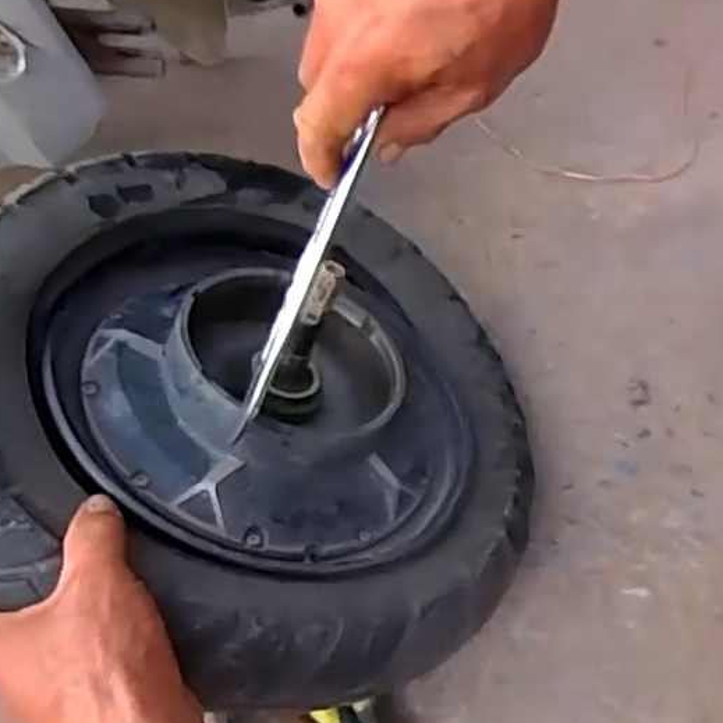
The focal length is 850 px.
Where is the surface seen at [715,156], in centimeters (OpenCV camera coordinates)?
(35.1, -20.1, 82.2)

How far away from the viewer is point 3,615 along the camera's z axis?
0.40 meters

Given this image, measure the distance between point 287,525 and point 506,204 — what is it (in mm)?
427

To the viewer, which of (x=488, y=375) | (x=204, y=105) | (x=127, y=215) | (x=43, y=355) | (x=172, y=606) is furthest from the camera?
(x=204, y=105)

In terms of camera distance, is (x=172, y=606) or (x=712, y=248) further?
(x=712, y=248)

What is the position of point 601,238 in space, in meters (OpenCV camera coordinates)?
(0.222, -0.112, 0.770)

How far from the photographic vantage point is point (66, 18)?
58.8cm

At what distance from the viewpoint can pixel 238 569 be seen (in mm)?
436

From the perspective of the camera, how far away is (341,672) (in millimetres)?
426

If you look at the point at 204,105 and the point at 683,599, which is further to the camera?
the point at 204,105

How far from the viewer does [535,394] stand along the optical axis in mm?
677

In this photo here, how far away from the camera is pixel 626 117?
2.720 ft

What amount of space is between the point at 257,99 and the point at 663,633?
70.7 cm

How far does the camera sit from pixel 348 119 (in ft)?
1.13

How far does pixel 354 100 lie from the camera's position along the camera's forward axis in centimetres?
33.6

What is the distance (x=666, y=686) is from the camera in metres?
0.54

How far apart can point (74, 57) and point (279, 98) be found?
17.16 inches

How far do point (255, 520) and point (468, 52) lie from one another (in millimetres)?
268

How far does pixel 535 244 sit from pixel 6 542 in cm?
51.8

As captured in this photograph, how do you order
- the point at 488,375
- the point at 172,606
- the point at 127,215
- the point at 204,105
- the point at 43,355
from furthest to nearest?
1. the point at 204,105
2. the point at 488,375
3. the point at 127,215
4. the point at 43,355
5. the point at 172,606

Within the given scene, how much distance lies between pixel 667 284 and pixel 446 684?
401 millimetres

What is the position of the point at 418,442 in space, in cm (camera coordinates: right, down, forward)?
(3.8, 5.3, 54.7)

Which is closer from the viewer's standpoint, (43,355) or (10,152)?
(43,355)
